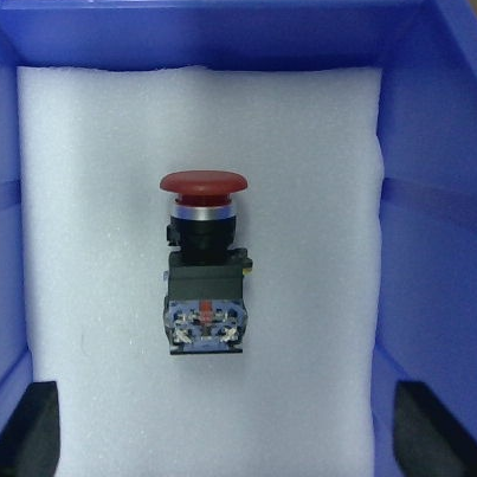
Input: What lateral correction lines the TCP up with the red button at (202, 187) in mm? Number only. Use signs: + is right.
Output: -7
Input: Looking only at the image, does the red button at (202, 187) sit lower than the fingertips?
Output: No
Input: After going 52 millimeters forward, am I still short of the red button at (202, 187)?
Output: Yes
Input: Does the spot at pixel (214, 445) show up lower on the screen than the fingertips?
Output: Yes
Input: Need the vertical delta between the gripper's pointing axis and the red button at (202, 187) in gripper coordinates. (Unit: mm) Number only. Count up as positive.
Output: 53
